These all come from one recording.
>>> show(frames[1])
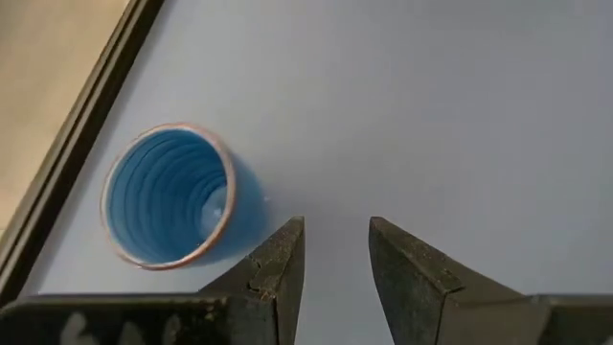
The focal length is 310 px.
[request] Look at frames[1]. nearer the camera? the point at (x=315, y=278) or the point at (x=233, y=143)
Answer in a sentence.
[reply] That's the point at (x=315, y=278).
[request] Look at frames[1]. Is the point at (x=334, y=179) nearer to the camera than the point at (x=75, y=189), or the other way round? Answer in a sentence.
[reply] Pretty sure it's the point at (x=334, y=179).
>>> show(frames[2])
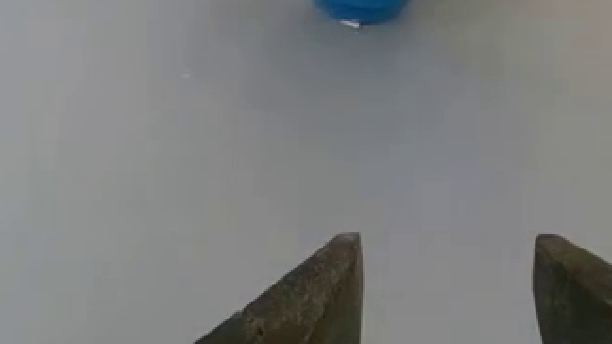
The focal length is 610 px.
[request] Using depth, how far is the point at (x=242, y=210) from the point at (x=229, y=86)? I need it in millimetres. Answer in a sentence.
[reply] That's roughly 60 mm.
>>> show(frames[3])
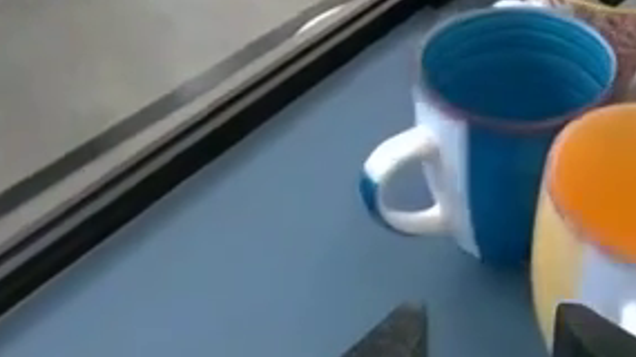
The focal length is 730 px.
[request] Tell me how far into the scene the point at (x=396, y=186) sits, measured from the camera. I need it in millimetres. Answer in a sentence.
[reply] The depth is 395 mm.
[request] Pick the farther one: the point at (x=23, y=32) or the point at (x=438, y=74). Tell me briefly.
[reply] The point at (x=23, y=32), by depth.
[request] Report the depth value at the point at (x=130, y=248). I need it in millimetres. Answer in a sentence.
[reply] It's 375 mm away.
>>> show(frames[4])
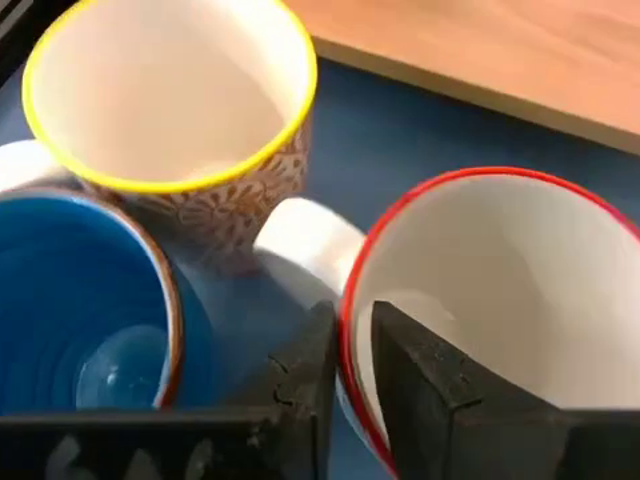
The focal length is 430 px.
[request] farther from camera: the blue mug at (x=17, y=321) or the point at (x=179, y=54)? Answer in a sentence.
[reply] The point at (x=179, y=54) lies farther out.
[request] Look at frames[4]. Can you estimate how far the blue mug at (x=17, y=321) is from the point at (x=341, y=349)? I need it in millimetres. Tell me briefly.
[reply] Close to 111 mm.
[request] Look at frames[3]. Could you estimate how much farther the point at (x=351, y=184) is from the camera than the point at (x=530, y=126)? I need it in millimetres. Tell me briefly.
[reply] 119 mm behind.
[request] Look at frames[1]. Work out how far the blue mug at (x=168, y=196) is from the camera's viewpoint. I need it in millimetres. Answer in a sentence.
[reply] I'd say 231 mm.
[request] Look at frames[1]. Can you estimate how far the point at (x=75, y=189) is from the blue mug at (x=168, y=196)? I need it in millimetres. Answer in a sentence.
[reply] My estimate is 154 mm.
